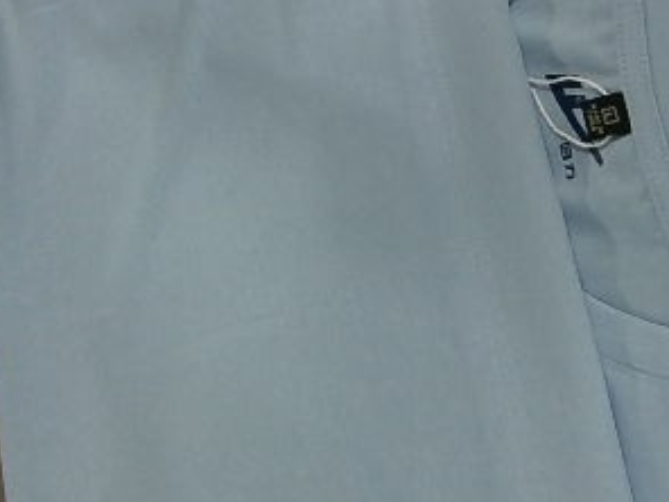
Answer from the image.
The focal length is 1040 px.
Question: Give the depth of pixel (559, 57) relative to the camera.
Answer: 36.1 centimetres

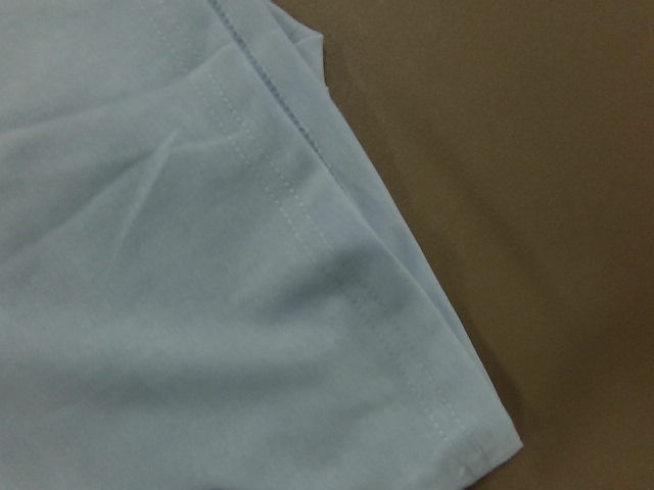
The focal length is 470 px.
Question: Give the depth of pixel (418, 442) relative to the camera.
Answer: 15.0 centimetres

